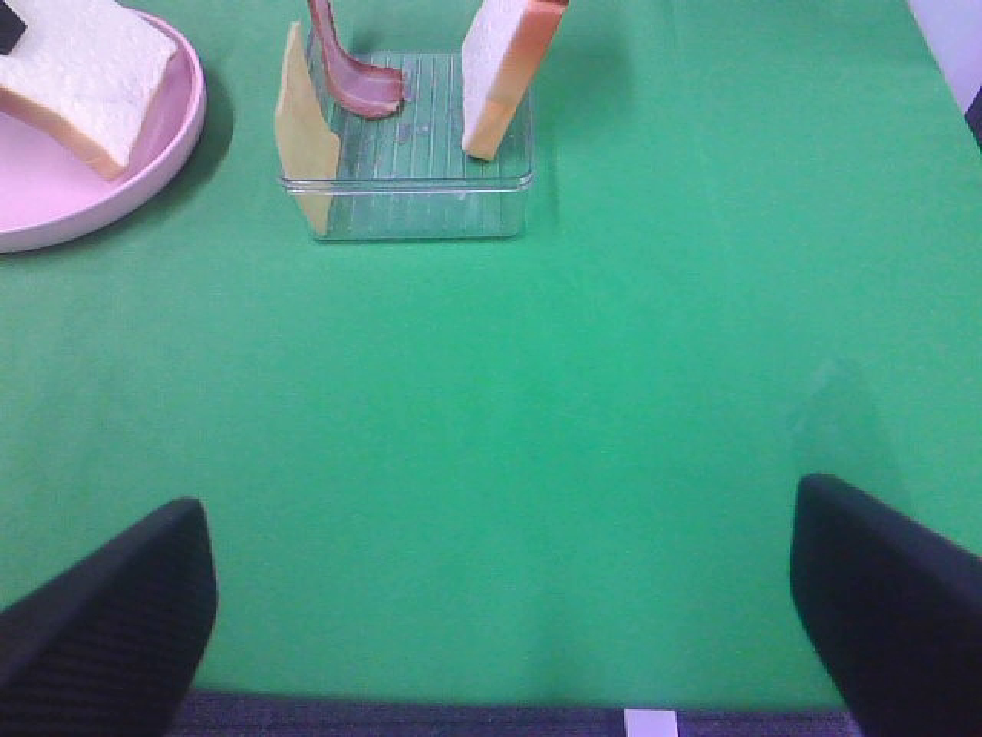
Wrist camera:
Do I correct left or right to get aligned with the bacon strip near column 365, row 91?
left
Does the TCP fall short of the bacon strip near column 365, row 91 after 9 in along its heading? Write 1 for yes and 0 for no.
1
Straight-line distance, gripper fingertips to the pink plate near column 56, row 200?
426 mm
